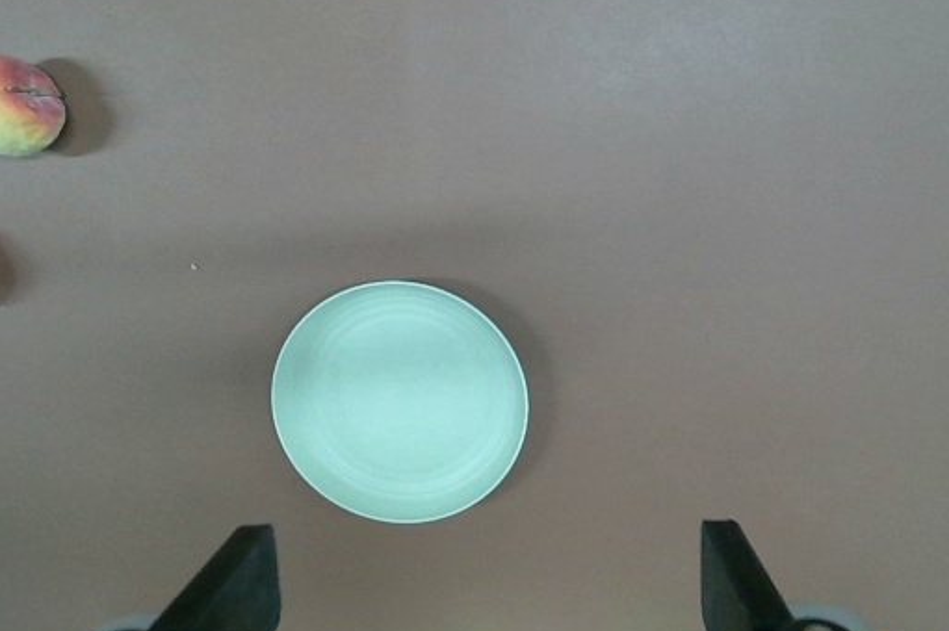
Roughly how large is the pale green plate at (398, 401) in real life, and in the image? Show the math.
Physical size ≈ 22.5 cm
Edges: (272, 402), (528, 402)
Size in pixels = 528 - 272 = 256 px
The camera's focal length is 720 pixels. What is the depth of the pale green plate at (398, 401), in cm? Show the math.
Depth = focal length * physical size / size in pixels = 720 * 22.5 / 256 = 63.3 cm
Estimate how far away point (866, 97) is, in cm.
58.6
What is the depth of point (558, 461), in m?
0.657
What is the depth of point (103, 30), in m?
0.585
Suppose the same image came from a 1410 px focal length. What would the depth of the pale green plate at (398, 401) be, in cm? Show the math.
Depth = focal length * physical size / size in pixels = 1410 * 22.5 / 256 = 123.9 cm
